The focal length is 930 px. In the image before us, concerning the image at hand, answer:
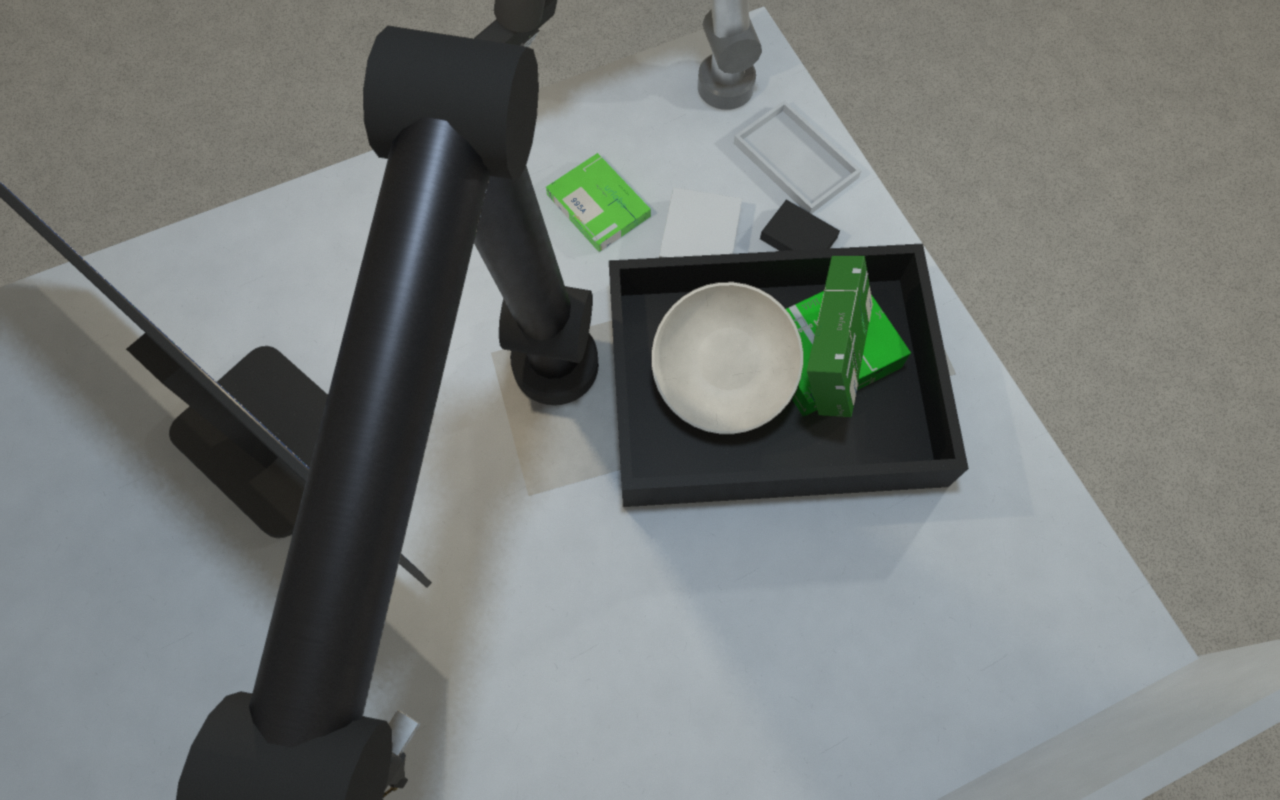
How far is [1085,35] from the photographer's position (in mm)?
2447

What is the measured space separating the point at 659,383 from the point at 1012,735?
563 millimetres

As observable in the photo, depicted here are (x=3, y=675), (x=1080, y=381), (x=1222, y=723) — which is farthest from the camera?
(x=1080, y=381)

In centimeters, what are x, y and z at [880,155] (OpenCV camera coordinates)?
(59.5, -60.5, 230.5)

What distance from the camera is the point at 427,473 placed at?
114.6cm

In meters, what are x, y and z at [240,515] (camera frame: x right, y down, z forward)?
(-0.483, 0.140, 1.125)

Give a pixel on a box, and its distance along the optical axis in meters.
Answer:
(840, 336), 1.037 meters

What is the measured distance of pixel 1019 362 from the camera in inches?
82.64

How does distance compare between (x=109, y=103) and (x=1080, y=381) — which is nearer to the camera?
(x=1080, y=381)

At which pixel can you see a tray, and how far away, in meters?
(797, 157), 1.316 meters

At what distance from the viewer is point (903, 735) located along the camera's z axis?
3.397 ft

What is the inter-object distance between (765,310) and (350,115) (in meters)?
1.619

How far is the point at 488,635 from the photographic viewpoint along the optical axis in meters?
1.074

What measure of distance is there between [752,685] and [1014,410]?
1.580 feet

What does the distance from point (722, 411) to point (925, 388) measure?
25.8cm

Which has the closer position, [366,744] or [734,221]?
[366,744]

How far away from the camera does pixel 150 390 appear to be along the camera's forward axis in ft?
3.889

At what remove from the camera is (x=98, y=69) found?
239.6cm

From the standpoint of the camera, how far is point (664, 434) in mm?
1162
